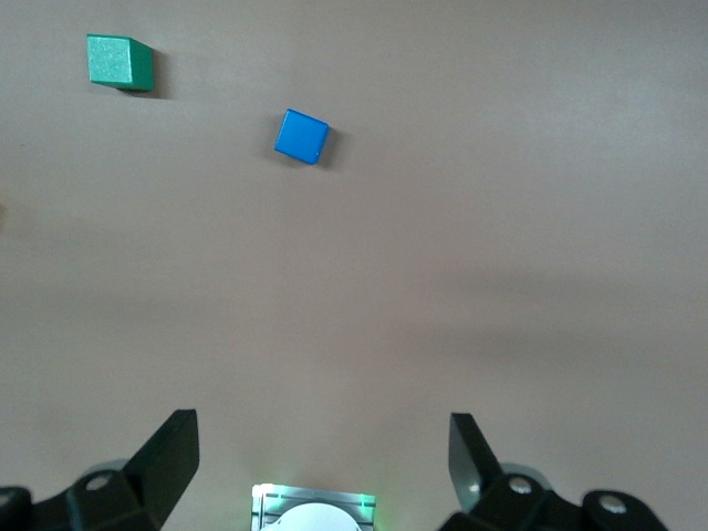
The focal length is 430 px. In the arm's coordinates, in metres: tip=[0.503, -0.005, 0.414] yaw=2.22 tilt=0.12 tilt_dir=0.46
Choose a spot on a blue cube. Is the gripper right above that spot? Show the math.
Blue cube: pixel (303, 133)
Going straight down, the gripper lands at: (352, 239)
Offset right in the image ≈ -0.053 m
Offset up in the image ≈ 0.133 m
Image right, in the arm's axes = (cos(yaw), sin(yaw)) = (cos(2.22), sin(2.22)) = (-0.605, 0.797)
Image up, in the arm's axes = (-sin(yaw), cos(yaw)) = (-0.797, -0.605)
Move = offset right · image right + offset up · image up = -0.053 · (-0.605, 0.797) + 0.133 · (-0.797, -0.605) = (-0.074, -0.123) m
Goal = tip + move = (0.503, -0.005) + (-0.074, -0.123) = (0.429, -0.128) m
Length of the move = √((-0.074)² + (-0.123)²) = 0.144 m
Lined up (within 0.02 m)? 0.144 ≥ 0.02, so no
